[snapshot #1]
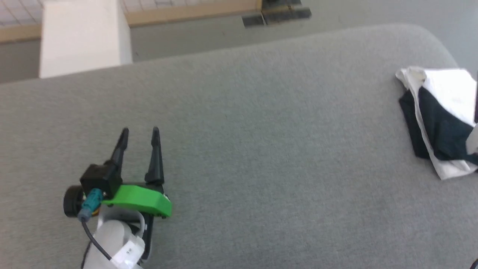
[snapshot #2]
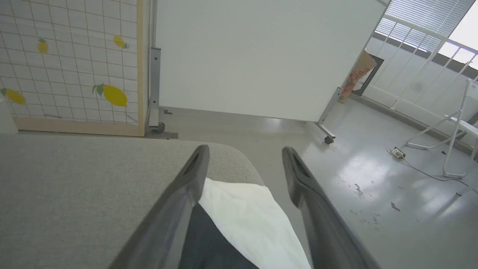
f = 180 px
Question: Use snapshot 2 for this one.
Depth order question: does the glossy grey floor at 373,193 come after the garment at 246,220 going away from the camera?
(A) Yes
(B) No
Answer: A

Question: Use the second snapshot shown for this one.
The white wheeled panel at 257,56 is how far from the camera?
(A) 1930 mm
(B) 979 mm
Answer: B

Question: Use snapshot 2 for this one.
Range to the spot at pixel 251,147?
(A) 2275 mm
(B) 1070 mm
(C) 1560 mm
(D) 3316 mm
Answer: B

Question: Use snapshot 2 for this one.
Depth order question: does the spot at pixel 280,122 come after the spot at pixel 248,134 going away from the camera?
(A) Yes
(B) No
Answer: A

